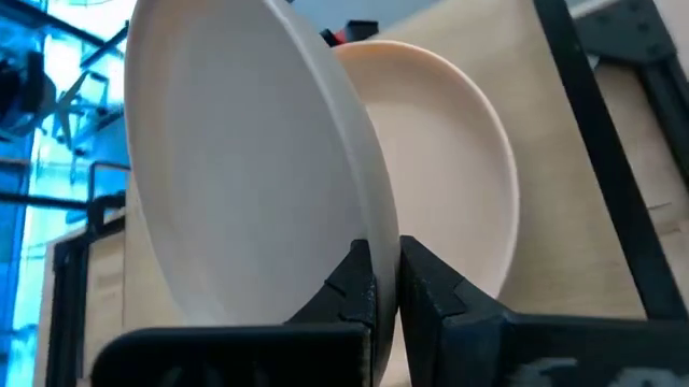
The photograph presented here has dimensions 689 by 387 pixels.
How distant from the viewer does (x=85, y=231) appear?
682mm

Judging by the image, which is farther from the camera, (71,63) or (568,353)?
(71,63)

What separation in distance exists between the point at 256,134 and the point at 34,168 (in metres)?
3.871

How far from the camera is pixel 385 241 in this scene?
0.085 metres

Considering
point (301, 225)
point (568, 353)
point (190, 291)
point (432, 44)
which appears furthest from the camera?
point (432, 44)

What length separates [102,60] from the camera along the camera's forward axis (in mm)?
2835

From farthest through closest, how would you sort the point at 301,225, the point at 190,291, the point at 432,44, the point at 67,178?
the point at 67,178 → the point at 432,44 → the point at 190,291 → the point at 301,225

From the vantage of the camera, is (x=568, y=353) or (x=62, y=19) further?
(x=62, y=19)

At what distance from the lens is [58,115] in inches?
114.24

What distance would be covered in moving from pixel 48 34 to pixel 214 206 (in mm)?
3770

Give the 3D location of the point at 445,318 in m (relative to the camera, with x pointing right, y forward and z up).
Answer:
(0.017, 0.064, -0.023)

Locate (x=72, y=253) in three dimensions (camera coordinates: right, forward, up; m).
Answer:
(-0.562, 0.698, -0.118)

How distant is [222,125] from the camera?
0.164 metres

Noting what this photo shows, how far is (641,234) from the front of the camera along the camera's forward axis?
0.129 m

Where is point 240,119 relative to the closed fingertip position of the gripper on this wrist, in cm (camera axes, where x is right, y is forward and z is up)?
(-5.9, 4.4, 5.2)

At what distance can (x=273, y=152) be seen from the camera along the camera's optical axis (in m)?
0.143

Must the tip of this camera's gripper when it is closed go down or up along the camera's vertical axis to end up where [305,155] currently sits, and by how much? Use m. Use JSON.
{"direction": "up", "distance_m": 0.033}

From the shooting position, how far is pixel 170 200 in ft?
0.660

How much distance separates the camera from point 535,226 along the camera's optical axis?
0.565 ft

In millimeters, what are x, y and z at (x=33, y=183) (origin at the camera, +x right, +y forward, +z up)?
(-2706, 2951, 98)

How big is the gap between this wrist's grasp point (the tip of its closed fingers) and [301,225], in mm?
43

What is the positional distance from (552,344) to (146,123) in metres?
0.212

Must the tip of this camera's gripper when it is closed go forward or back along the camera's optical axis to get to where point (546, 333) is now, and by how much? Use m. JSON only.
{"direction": "back", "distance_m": 0.070}

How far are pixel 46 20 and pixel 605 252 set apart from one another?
12.956ft

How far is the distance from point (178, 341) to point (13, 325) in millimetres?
3593

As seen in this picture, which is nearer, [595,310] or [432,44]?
[595,310]

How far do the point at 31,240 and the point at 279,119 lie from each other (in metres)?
3.652
